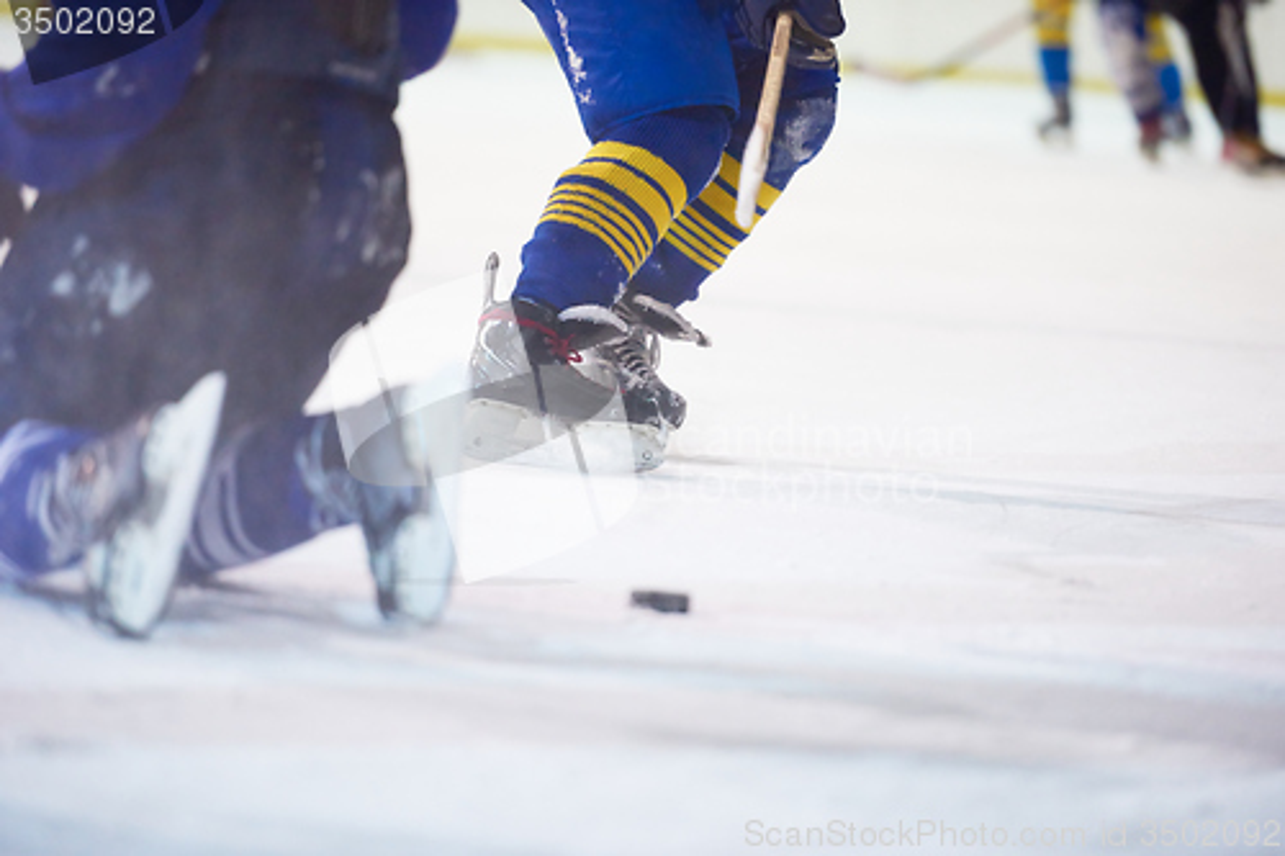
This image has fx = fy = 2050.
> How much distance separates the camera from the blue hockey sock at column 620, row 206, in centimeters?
312 cm
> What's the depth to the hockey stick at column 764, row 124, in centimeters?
308 cm
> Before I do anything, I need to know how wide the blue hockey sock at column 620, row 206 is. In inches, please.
7 in
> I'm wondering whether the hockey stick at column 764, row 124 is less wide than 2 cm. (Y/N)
N
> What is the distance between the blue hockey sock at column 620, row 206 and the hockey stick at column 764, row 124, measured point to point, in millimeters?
250 mm
